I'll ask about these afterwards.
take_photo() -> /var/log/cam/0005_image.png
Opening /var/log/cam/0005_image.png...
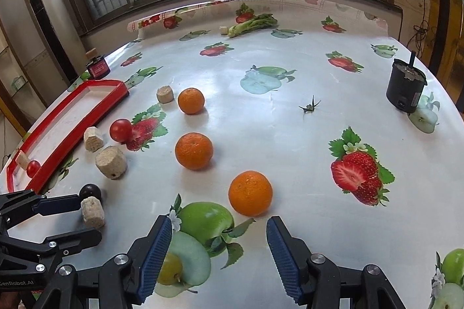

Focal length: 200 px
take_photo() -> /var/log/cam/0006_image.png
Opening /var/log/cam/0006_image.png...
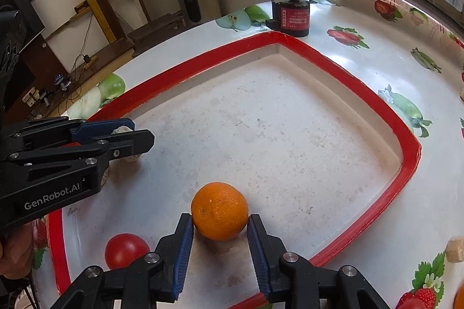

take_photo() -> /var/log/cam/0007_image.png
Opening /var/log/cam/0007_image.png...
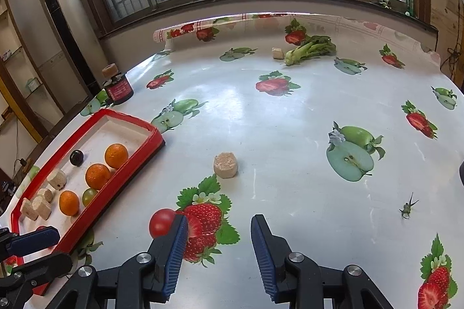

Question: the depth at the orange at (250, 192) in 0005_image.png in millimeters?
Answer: 144

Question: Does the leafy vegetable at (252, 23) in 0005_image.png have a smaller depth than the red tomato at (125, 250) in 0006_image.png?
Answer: no

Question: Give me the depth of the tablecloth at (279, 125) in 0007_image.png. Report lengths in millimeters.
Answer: 248

